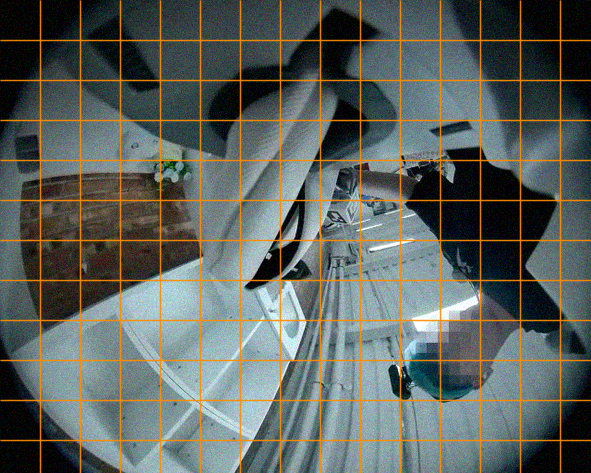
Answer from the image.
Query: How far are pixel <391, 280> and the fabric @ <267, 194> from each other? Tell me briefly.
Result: As the crow flies, pixel <391, 280> to the fabric @ <267, 194> is 327.7 cm.
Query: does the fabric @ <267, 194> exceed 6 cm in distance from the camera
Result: Yes.
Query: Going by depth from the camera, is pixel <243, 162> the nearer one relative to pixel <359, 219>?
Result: Yes.
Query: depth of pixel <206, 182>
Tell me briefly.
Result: The depth of pixel <206, 182> is 49.1 cm.
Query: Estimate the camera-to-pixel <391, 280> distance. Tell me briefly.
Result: The camera is separated from pixel <391, 280> by 251.8 cm.
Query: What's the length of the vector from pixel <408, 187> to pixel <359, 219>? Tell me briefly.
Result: Between pixel <408, 187> and pixel <359, 219>, the distance is 375.7 cm.
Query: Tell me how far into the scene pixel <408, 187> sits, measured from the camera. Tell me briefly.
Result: The estimated depth of pixel <408, 187> from the camera is 29.3 cm.
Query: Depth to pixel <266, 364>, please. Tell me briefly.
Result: Relative to the camera, pixel <266, 364> sits at a depth of 58.0 cm.
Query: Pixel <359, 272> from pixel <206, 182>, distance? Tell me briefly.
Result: Pixel <359, 272> and pixel <206, 182> sit about 356.5 cm from each other.
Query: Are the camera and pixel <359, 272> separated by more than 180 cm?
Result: Yes.
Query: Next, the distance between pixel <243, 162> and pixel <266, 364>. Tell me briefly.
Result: The Euclidean distance from pixel <243, 162> to pixel <266, 364> measures 88.4 cm.
